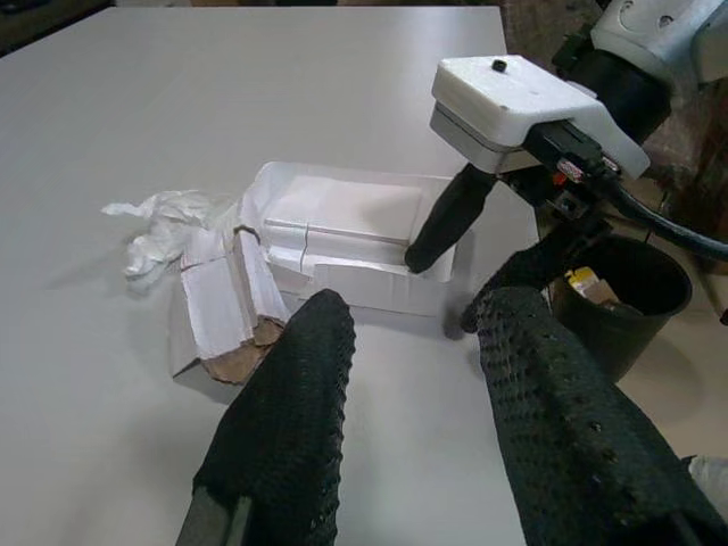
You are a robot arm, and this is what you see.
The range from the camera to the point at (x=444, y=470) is 21 centimetres.
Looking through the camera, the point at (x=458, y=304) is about 28 centimetres away.
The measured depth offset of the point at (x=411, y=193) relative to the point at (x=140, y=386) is 6 centimetres.
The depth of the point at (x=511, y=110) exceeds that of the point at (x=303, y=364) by 8 centimetres.
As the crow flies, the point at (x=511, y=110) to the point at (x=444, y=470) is 15 centimetres.
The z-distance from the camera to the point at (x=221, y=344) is 23 centimetres.
